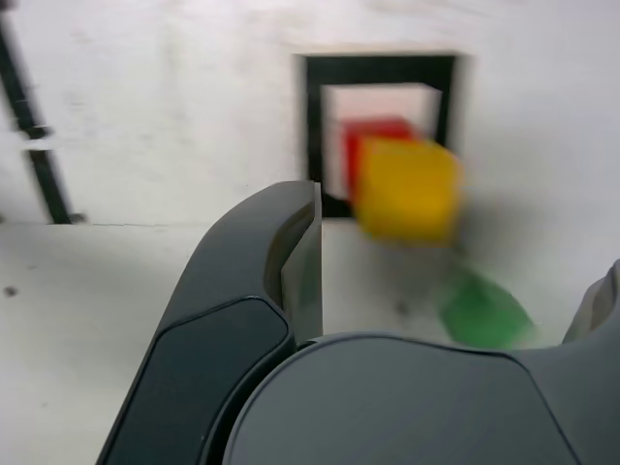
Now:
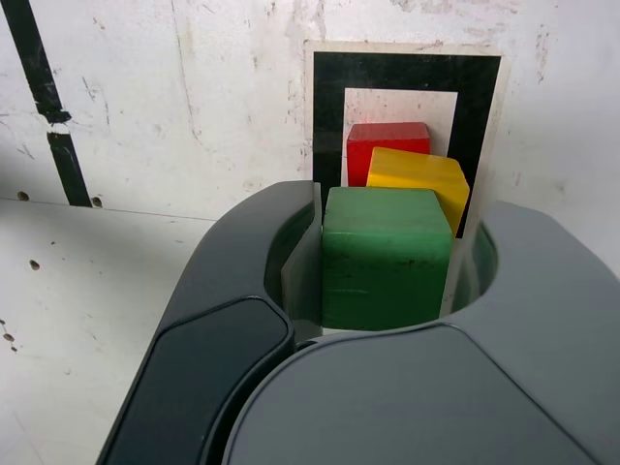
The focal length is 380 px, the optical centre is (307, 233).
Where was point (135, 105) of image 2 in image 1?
[122, 116]
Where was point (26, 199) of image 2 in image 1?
[4, 221]
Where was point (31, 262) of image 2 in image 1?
[6, 288]
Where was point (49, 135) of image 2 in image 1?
[29, 152]
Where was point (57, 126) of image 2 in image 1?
[37, 142]
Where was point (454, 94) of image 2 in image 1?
[427, 89]
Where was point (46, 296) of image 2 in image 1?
[24, 324]
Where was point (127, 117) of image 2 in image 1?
[114, 129]
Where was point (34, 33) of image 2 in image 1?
[12, 49]
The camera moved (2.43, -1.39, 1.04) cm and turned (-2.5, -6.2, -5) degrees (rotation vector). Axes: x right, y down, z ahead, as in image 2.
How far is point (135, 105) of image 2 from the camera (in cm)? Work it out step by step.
Same point in image 1: (122, 116)
Lens distortion: small
Without the rotation = (122, 116) rotated by (2.5, 6.2, 5) degrees = (179, 90)
Parallax in x = 179 - 135 = 44 px
Pixels from centre = 179 - 307 = -128 px
Depth = (focal length * move right - pixels from centre * move ahead) / parallax = (380 * 2.43 - (-128) * 1.04) / 44 = (923.4 - (-133.12)) / 44 = 1056.52 / 44 = 24.0 cm
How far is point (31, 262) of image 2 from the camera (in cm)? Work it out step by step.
Same point in image 1: (6, 288)
Lens distortion: small
Without the rotation = (6, 288) rotated by (2.5, 6.2, 5) degrees = (66, 245)
Parallax in x = 66 - 31 = 35 px
Pixels from centre = 66 - 307 = -241 px
Depth = (focal length * move right - pixels from centre * move ahead) / parallax = (380 * 2.43 - (-241) * 1.04) / 35 = (923.4 - (-250.64)) / 35 = 1174.04 / 35 = 33.5 cm
